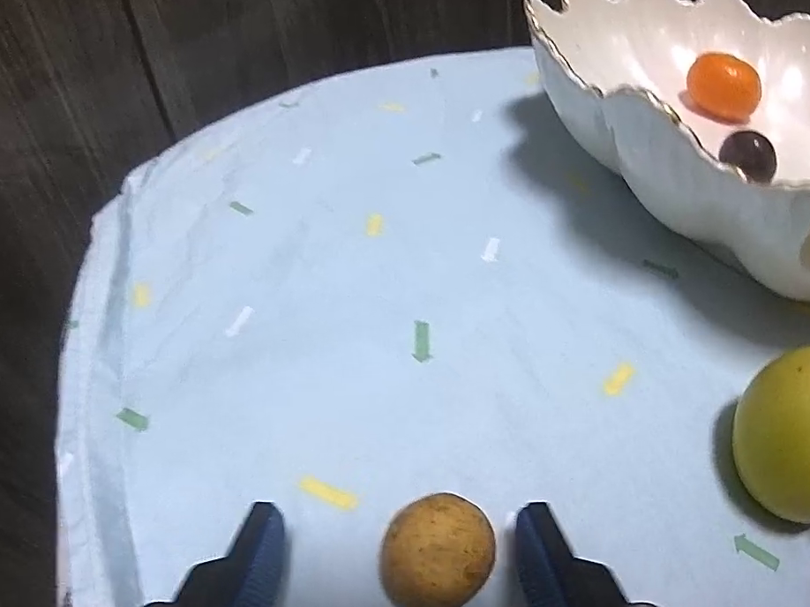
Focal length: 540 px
> What's the depth of the scalloped bowl near [648, 44] in this frame? Round it. Reply in plain English.
The z-distance from the camera to the scalloped bowl near [648, 44] is 25 centimetres.
> What's the distance to the green fruit near [809, 423] from the camera position? Round it. Reply in plain English.
The green fruit near [809, 423] is at a depth of 10 centimetres.
> How wide must the gripper open to fit around the small round fruit near [437, 550]? Round it. Reply in plain English.
The real-world width of the small round fruit near [437, 550] is close to 3 centimetres.
> What distance separates the blue cloth near [270, 271] from the camera? Round it. Reply in plain English.
The camera is separated from the blue cloth near [270, 271] by 20 centimetres.
> Tell me how far it is between the scalloped bowl near [648, 44] and the small round fruit near [437, 550]. Round it. Reply in plain English.
The 3D distance between the scalloped bowl near [648, 44] and the small round fruit near [437, 550] comes to 31 centimetres.
